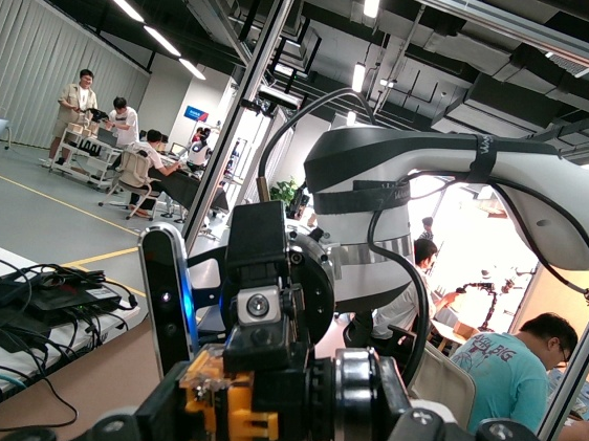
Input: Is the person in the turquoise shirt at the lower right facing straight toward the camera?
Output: No, that person is turned away and looking down.
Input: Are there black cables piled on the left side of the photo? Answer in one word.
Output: Yes
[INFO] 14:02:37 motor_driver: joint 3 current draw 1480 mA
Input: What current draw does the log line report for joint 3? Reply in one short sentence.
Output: The log reports a current draw of 1480 mA for joint 3.
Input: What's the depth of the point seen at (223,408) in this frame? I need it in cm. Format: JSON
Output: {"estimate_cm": 12.7}
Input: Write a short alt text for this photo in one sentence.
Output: A tilted view past a white robot arm and black gripper parts shows people working in a large indoor workspace.
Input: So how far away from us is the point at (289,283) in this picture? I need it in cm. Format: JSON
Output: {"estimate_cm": 16.4}
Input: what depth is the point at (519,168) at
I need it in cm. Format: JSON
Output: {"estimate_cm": 40.4}
